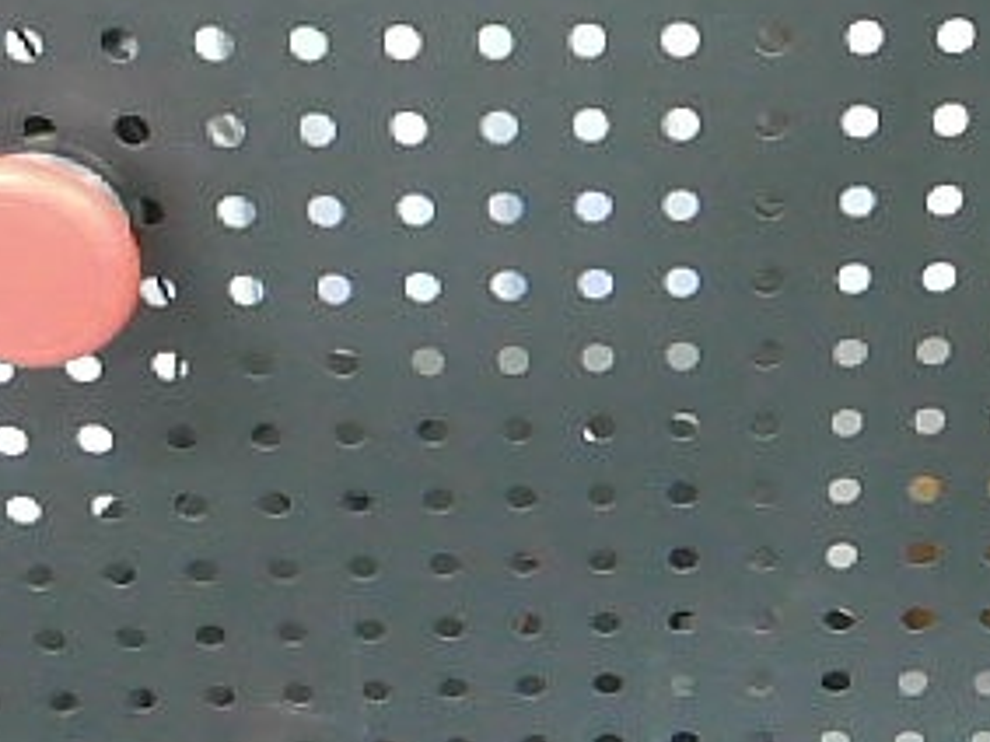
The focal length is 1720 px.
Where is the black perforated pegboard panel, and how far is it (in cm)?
(369, 306), 31.5 cm
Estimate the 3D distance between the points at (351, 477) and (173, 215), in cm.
6.2
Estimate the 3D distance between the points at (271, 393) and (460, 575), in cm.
5.4
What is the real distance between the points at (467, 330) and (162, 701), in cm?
11.0
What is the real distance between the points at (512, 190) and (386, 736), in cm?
12.9
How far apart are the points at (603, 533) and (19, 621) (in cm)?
11.9
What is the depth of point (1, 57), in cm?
29.3
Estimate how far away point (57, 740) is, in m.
0.359
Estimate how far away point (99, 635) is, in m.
0.347
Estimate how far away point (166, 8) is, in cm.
28.8
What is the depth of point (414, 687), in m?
0.356
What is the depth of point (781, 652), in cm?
35.4
